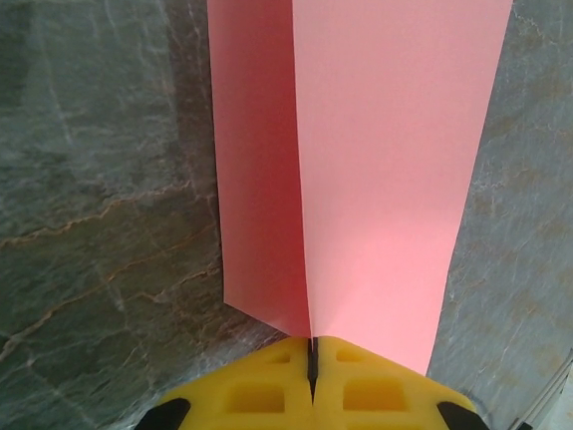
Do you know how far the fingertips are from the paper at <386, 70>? About 7 cm.
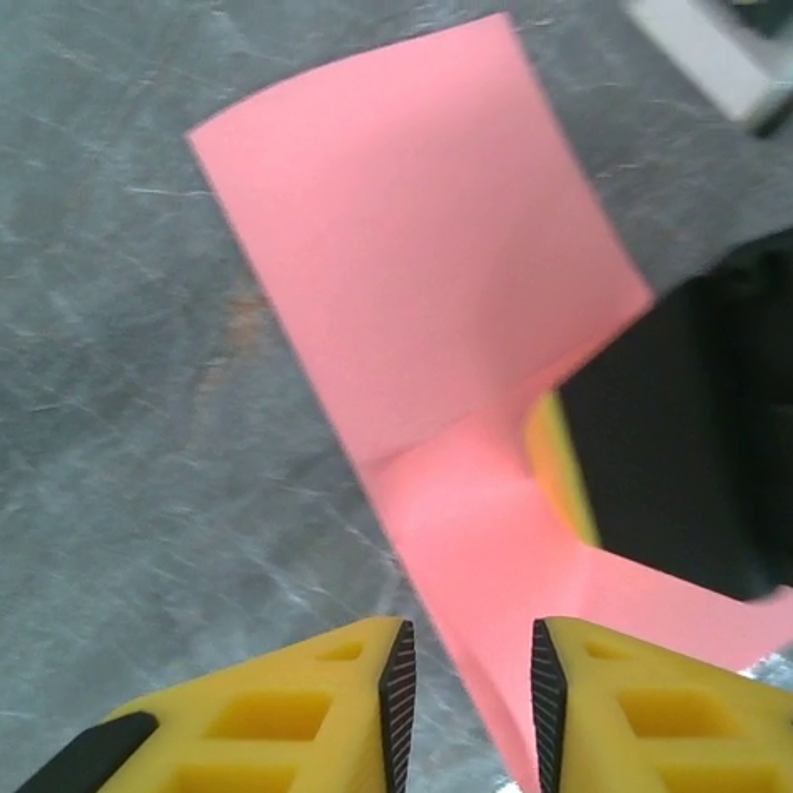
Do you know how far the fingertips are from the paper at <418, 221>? About 12 cm.
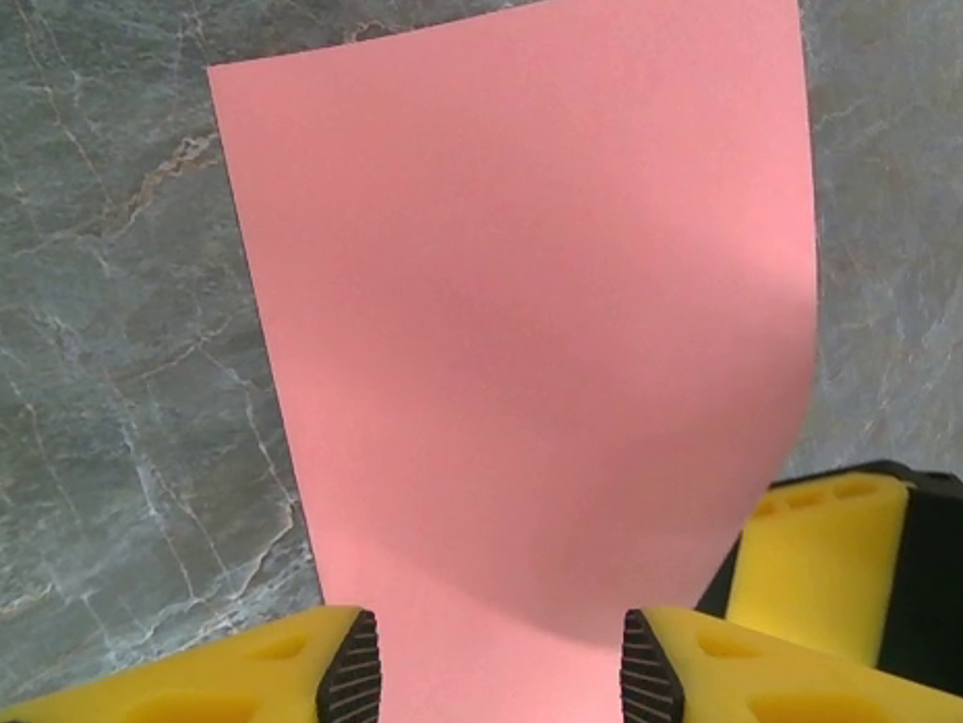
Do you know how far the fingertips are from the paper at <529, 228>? About 11 cm.
